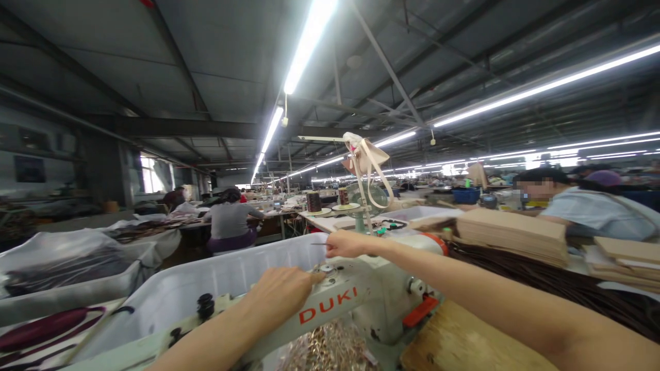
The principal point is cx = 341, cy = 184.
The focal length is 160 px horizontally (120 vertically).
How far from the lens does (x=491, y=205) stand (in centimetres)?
129.9

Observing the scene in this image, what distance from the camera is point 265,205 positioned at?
89.89 inches

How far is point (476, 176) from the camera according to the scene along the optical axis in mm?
1808

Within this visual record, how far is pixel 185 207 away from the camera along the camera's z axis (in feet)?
7.73

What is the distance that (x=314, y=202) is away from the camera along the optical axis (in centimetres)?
66.0

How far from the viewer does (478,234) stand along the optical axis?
802 mm

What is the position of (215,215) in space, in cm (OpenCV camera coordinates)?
(-125.4, 40.8, 158.2)

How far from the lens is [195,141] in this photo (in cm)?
632.5

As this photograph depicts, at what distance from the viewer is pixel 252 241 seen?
1.82 metres

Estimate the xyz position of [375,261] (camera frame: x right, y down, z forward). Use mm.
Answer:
(74, 224, 349)

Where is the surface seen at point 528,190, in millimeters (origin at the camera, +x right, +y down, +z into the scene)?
(1401, 66, 1192)

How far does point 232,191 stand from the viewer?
1.83m
